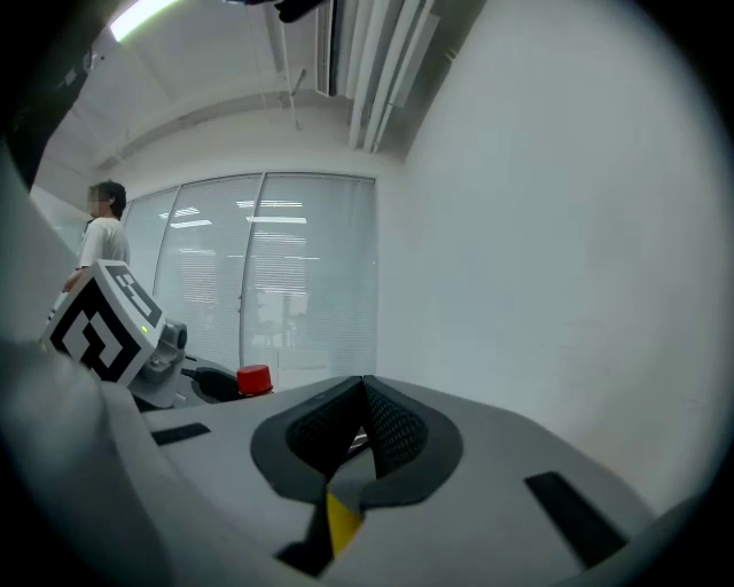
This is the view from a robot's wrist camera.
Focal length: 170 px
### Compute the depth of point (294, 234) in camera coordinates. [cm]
132.6 cm

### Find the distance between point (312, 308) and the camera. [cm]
128.1 cm

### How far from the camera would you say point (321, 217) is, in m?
1.387 m

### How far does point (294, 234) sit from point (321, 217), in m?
0.274 m

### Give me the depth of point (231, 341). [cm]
113.3 cm

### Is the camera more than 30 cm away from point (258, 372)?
no

